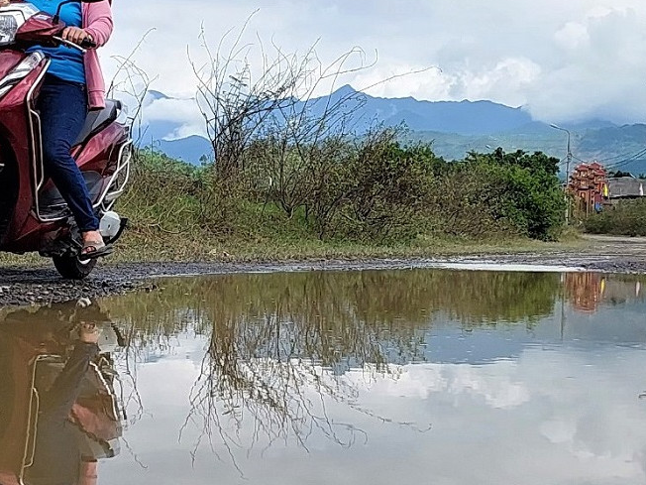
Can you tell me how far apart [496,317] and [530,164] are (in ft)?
88.3

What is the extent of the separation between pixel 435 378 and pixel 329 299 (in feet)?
11.2

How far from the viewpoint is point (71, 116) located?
7151 mm

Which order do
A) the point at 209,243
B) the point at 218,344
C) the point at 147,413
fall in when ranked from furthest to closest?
1. the point at 209,243
2. the point at 218,344
3. the point at 147,413

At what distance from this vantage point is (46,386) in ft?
12.2

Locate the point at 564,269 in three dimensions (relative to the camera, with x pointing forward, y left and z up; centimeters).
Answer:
(1215, -261, -29)

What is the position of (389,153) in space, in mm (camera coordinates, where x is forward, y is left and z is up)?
(17427, -1035, 1380)

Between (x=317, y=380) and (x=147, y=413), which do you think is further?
(x=317, y=380)

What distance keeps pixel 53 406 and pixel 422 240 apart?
49.9 ft

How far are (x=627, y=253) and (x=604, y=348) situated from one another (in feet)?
45.3

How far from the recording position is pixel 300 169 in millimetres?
16476

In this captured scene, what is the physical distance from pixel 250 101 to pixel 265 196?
1.42 m

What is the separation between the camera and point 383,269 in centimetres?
1101

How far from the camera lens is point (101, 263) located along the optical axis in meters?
10.5

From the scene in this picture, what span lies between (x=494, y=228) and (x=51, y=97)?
17790 millimetres

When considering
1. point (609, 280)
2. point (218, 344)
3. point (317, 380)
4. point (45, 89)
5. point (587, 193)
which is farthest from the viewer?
point (587, 193)

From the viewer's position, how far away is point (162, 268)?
397 inches

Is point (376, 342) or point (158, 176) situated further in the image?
point (158, 176)

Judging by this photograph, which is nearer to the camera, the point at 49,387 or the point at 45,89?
the point at 49,387

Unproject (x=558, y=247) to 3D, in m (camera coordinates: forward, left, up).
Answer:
(21.41, -4.49, -0.10)

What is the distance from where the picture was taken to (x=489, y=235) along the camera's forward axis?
2337 centimetres

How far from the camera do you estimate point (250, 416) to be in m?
3.37

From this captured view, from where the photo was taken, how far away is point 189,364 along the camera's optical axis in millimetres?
4380
